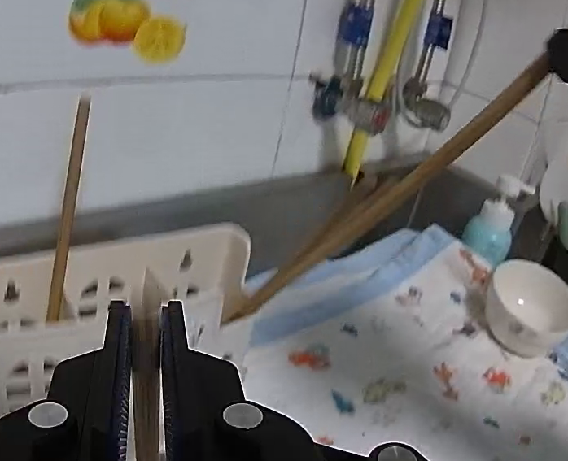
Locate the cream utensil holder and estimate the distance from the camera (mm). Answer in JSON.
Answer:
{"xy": [210, 267], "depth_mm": 359}

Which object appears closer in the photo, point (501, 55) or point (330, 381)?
point (330, 381)

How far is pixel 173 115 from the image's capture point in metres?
0.401

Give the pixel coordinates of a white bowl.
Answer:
(531, 315)

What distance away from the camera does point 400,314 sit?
1.840 ft

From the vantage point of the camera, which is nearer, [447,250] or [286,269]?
[286,269]

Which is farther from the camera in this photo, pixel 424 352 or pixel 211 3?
pixel 424 352

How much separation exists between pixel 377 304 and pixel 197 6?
374 millimetres

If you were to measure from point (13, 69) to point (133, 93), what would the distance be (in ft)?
0.326

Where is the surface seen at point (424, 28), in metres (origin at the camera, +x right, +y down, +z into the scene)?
(0.177, -0.228, 0.547)

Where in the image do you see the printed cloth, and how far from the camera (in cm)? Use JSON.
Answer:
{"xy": [430, 397], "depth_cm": 45.5}

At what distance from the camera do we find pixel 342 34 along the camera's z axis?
1.578 ft

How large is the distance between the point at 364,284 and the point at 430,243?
0.100 meters

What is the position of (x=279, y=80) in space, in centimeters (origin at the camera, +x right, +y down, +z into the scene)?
(-0.1, -14.1, 46.6)

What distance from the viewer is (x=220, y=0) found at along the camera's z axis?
0.375 meters

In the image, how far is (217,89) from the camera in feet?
1.378

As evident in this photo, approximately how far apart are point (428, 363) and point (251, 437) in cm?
46.1

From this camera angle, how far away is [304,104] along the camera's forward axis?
509 millimetres

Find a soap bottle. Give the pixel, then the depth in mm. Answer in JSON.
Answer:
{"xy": [491, 226], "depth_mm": 614}

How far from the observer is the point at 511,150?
0.650 m

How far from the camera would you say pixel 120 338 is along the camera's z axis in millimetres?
103
